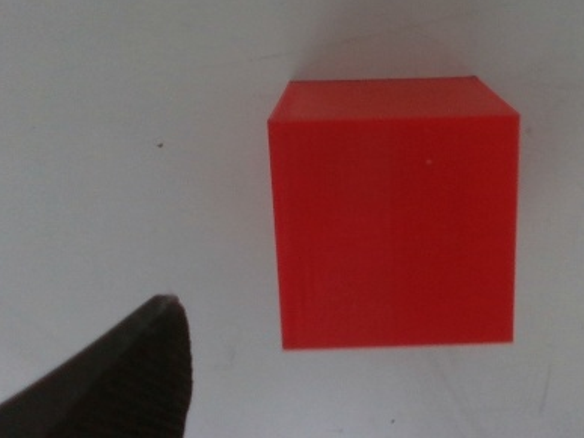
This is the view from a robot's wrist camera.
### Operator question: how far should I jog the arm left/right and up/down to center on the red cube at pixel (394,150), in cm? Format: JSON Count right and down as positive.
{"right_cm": 0.1, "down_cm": -3.2}

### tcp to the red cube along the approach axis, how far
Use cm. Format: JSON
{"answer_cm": 1.7}

